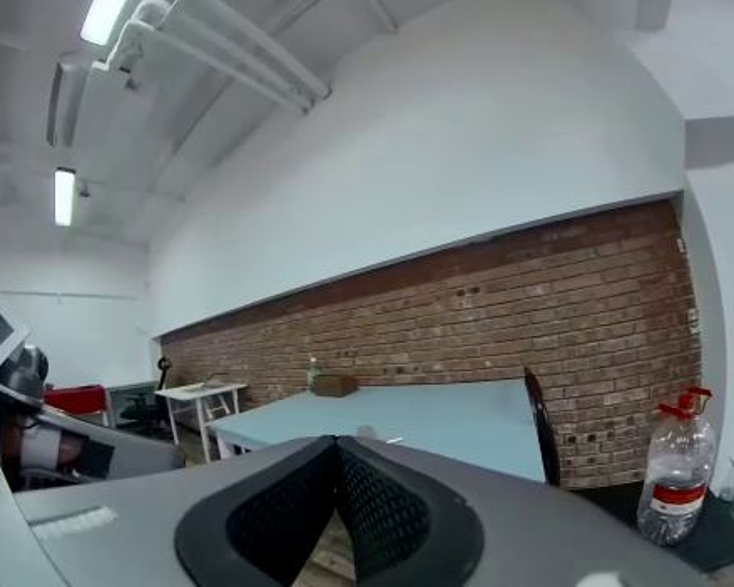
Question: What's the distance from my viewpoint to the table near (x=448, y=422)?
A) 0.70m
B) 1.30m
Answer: A

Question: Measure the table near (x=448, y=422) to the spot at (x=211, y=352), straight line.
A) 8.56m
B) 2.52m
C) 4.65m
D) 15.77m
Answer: B

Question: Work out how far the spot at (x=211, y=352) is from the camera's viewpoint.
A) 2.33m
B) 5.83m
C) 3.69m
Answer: A

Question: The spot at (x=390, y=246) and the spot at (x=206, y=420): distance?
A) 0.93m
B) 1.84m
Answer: B

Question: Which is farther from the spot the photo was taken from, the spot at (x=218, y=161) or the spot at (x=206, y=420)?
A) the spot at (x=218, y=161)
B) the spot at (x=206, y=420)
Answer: A

